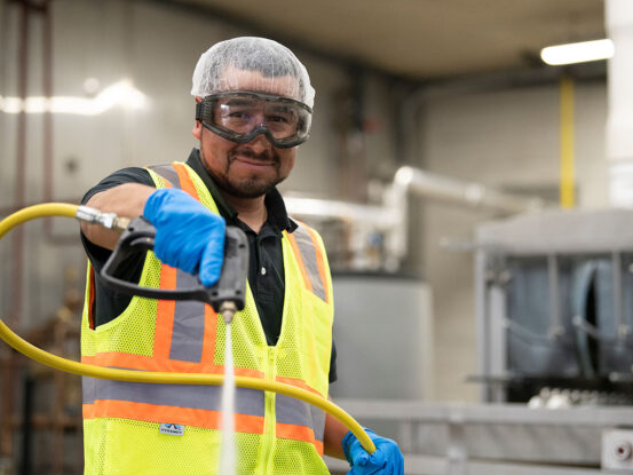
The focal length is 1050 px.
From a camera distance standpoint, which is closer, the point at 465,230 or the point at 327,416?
the point at 327,416

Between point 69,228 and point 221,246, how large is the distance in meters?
6.95

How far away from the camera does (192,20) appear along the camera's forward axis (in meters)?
9.44

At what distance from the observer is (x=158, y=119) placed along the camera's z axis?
8.95m

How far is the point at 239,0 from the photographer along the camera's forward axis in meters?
9.33

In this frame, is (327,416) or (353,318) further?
(353,318)

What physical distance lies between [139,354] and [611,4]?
341 cm

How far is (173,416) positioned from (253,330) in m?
0.23

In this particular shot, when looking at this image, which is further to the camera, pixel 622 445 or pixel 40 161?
pixel 40 161

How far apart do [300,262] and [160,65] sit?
7.06 metres

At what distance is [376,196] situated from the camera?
11.0 metres

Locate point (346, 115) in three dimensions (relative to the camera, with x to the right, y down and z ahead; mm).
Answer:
(312, -1284, 10953)

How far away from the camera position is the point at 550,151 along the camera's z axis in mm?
11200

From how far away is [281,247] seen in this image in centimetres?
226

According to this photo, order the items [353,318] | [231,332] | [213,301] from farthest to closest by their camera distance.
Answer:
[353,318] → [231,332] → [213,301]

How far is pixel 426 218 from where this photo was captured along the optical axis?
1193 centimetres

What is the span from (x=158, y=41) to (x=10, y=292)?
2.60 meters

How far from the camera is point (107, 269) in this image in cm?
166

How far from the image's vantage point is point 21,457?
772 centimetres

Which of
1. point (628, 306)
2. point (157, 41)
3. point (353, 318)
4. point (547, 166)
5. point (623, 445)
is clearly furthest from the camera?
point (547, 166)

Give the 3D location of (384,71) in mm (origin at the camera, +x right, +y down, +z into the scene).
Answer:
(759, -1866, 11743)

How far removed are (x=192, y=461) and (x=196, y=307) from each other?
0.29 m

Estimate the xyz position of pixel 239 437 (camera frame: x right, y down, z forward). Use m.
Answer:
(-0.15, 0.39, 2.04)
